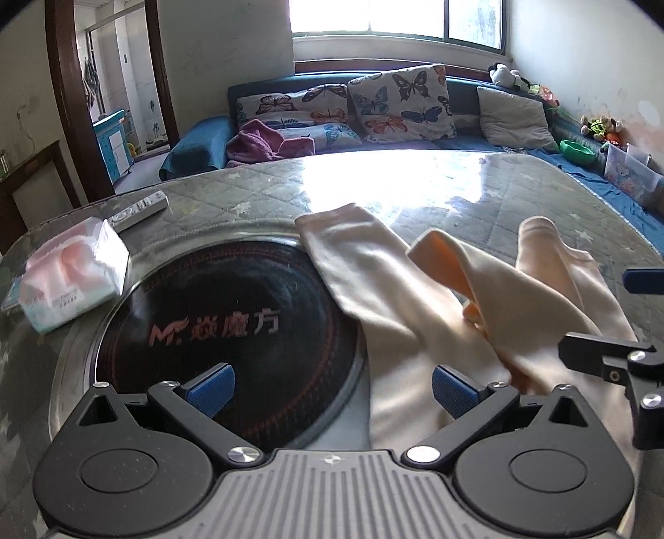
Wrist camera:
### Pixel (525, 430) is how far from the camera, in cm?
Close to 6.0 centimeters.

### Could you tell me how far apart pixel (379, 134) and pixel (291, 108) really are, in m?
That's roughly 0.486 meters.

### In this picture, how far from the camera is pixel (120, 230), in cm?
Approximately 34.2 centimeters.

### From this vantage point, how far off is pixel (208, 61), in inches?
The camera is 51.2 inches from pixel (208, 61).

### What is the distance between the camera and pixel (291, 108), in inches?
Roughly 55.4 inches from the viewpoint.

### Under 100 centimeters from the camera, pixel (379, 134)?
No

